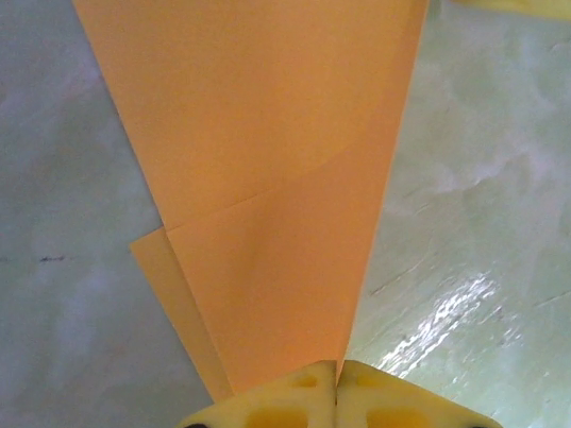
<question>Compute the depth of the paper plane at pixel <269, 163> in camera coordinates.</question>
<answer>Close to 0.107 m.</answer>
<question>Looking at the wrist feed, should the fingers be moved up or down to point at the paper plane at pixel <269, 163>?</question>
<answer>Should be up.</answer>
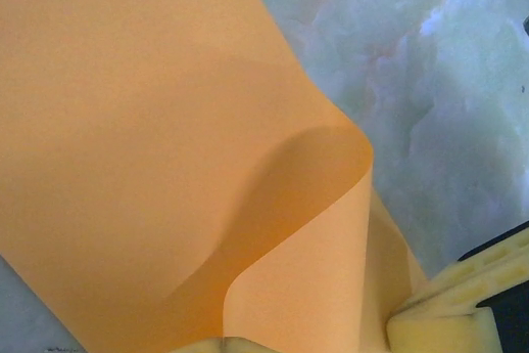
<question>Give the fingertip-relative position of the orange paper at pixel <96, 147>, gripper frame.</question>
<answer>0.031 m to the left, 0.038 m up and 0.021 m forward.</answer>
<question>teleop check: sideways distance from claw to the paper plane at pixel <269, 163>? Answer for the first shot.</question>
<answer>Should be 0.018 m to the left.</answer>
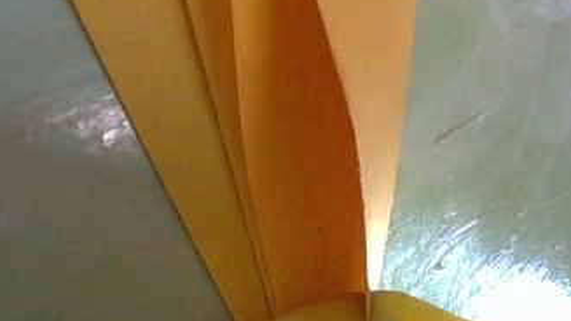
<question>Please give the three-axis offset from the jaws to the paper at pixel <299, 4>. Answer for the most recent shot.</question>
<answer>Travel 0.008 m to the left, 0.042 m up and 0.002 m forward.</answer>
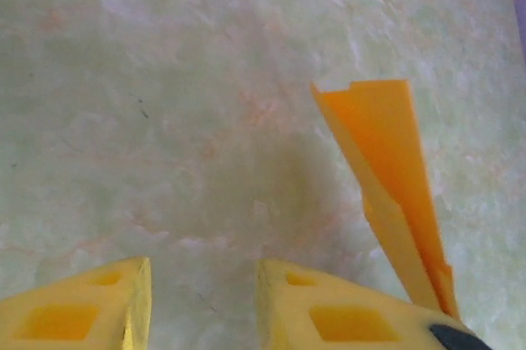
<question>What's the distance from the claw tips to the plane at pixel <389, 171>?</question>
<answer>0.183 m.</answer>
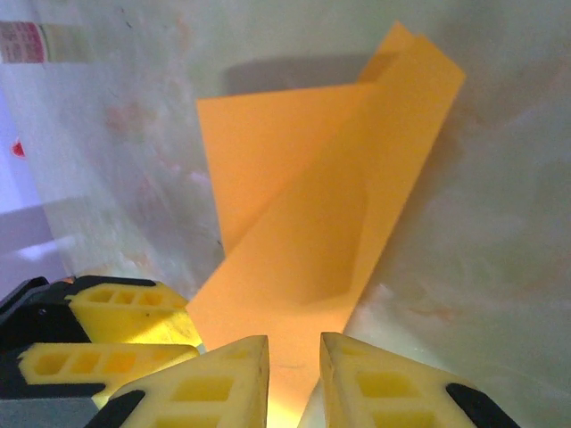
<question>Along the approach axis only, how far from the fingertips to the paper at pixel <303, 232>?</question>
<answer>Close to 0.026 m.</answer>
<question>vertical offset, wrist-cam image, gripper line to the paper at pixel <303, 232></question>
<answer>Nudge it 0.022 m up.</answer>
